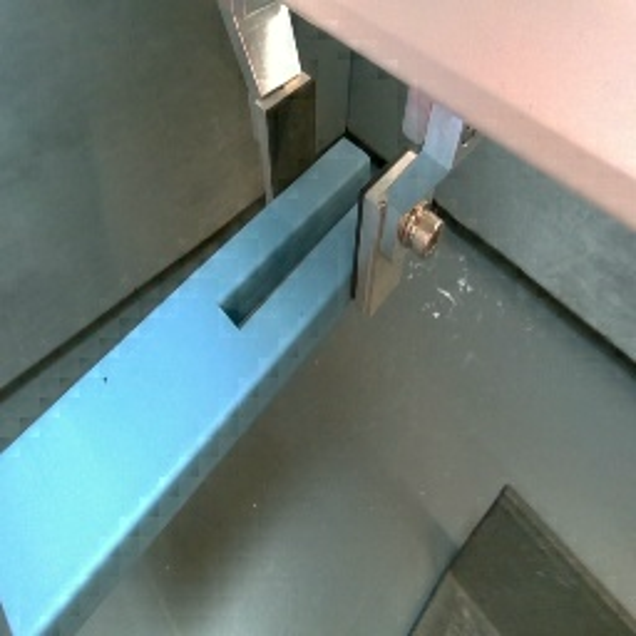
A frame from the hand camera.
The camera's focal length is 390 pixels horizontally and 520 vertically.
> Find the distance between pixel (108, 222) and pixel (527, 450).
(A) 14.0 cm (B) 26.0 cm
B
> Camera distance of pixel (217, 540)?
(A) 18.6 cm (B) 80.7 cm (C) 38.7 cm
A
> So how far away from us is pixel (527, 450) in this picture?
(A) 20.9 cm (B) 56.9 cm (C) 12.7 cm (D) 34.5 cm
A
